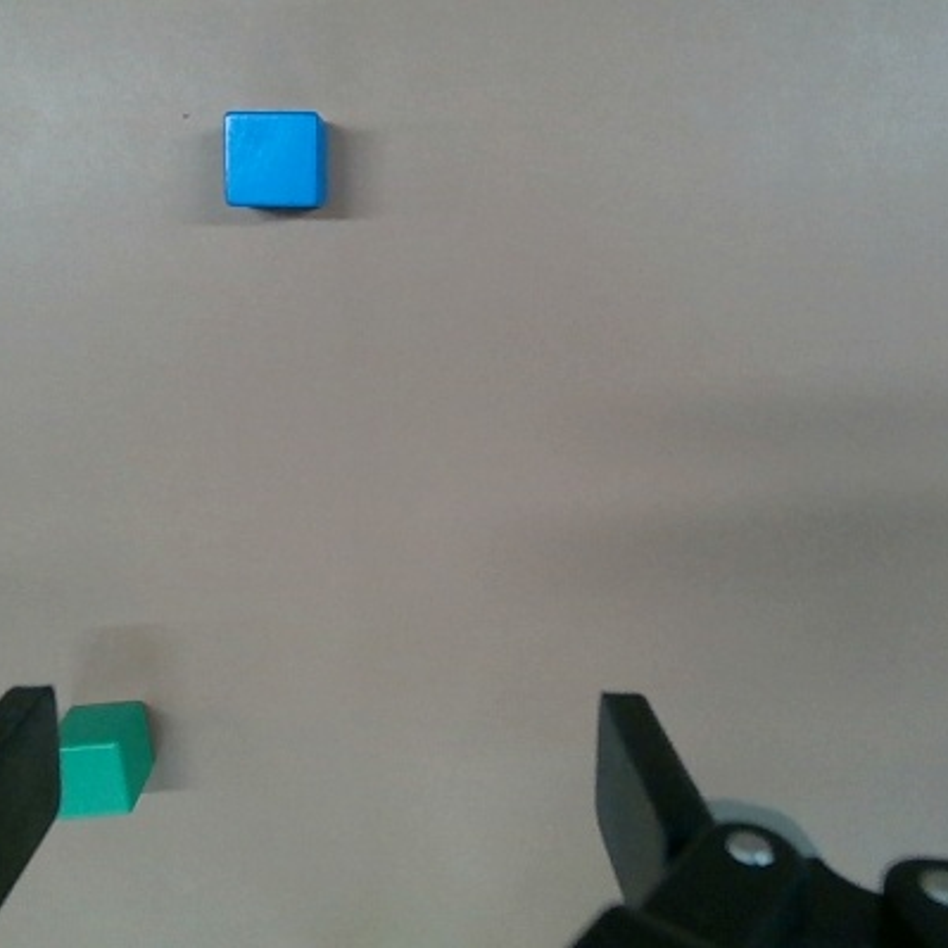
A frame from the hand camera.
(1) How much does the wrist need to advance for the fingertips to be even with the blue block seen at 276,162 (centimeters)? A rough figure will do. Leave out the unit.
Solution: 34
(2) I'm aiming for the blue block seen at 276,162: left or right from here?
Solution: left
